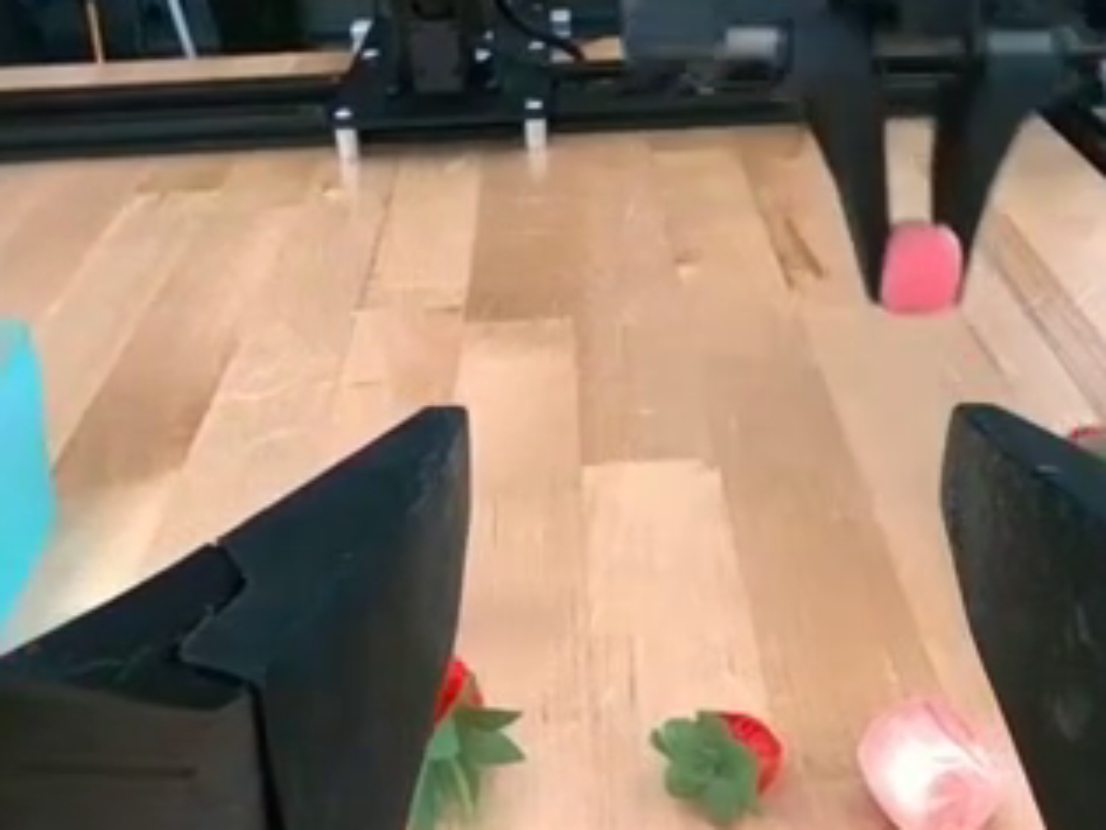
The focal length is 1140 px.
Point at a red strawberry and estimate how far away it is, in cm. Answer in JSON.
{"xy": [722, 751], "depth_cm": 26.7}
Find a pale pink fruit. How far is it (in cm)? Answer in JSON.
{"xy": [939, 779], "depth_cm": 25.6}
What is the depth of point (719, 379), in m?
0.439
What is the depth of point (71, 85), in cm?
71.2
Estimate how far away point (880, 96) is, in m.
0.335
